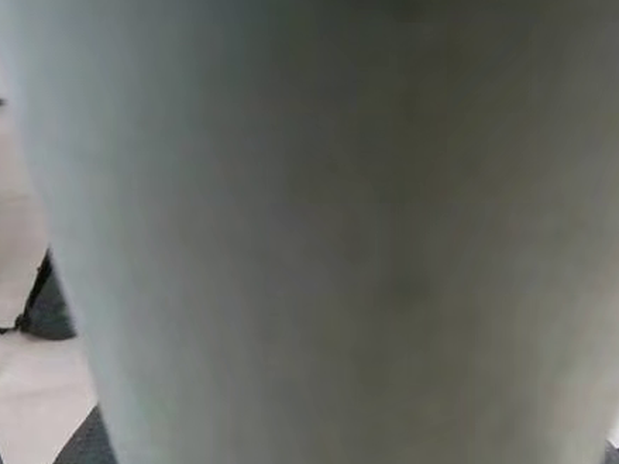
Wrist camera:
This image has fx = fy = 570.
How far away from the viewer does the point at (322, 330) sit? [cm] 4.8cm
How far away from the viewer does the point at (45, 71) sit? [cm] 4.7cm
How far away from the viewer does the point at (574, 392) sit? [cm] 5.7cm
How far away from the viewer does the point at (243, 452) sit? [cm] 5.5cm
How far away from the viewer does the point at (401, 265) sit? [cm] 4.6cm
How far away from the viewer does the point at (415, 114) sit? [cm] 4.2cm
